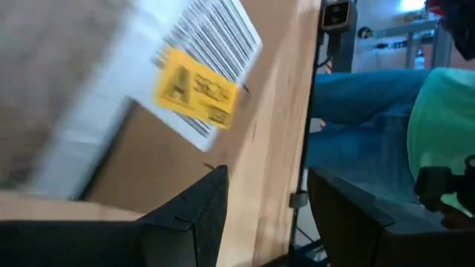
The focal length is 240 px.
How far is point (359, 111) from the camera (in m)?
0.806
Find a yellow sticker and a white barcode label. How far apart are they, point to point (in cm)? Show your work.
Yellow sticker: at (195, 92), depth ≈ 25.8 cm
White barcode label: at (213, 33), depth ≈ 26.8 cm
Difference across the image ≈ 7.0 cm
Depth difference = 26.8 - 25.8 = 1.0 cm
Distance = sqrt(difference across the image^2 + depth difference^2) = sqrt(7.0^2 + 1.0^2) = 7.1 cm
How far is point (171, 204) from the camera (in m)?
0.068
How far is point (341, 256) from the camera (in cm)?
7.1
